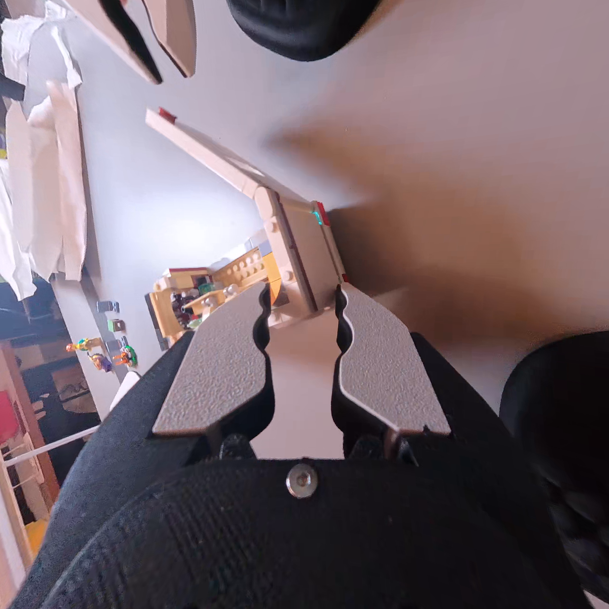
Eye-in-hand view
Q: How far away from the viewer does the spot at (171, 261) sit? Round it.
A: ~0.29m
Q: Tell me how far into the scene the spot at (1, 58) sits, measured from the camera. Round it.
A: ~0.50m
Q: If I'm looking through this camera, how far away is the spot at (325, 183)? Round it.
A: ~0.18m
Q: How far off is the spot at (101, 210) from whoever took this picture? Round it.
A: ~0.36m
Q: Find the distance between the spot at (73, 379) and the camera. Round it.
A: ~1.54m
